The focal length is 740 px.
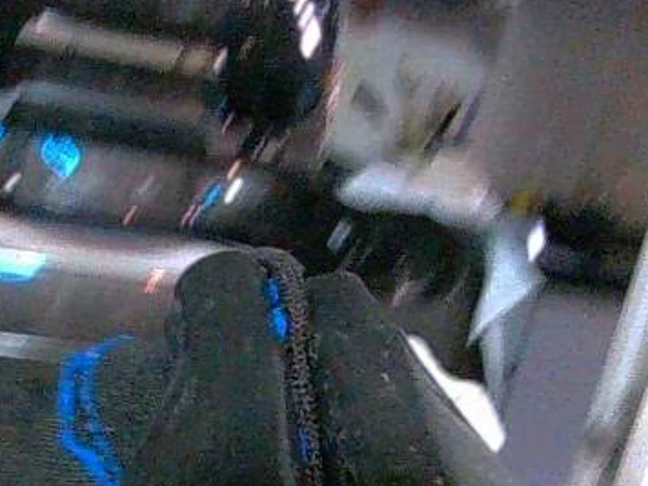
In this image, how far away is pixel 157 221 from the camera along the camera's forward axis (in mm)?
795

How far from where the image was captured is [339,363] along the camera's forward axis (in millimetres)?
71

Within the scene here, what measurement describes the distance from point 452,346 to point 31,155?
489 millimetres

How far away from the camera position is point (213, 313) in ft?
0.24

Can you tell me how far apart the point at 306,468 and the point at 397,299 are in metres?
0.45

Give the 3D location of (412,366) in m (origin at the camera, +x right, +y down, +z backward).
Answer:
(0.008, 0.012, -0.072)

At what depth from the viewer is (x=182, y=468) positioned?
60 millimetres

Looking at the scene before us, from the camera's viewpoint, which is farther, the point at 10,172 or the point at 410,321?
the point at 10,172

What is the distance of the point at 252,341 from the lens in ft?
0.24

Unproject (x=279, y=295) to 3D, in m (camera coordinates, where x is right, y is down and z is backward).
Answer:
(-0.005, 0.006, -0.083)

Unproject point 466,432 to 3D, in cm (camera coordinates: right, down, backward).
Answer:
(1.2, 1.6, -6.5)

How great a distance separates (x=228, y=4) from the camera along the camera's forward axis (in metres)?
0.73

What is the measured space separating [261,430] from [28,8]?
720mm

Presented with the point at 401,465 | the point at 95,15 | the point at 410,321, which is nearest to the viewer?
the point at 401,465

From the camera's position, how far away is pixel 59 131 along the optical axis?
746 millimetres

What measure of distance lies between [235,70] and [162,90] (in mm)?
79

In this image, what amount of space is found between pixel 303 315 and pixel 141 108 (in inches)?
28.46

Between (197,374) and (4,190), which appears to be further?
(4,190)

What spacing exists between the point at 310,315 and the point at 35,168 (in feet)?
2.43

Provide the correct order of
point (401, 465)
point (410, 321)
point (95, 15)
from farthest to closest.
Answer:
point (95, 15), point (410, 321), point (401, 465)

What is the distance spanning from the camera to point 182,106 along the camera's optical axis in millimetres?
768

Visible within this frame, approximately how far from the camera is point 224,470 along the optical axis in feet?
0.20

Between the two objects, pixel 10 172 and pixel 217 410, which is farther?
pixel 10 172
